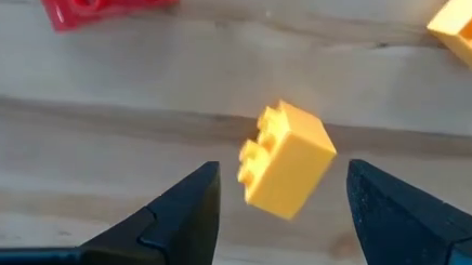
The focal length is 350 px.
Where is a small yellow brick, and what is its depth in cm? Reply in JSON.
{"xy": [287, 157], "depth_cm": 12.0}
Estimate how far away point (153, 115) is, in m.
0.146
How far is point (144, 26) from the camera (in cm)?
13.4
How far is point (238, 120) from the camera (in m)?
0.149
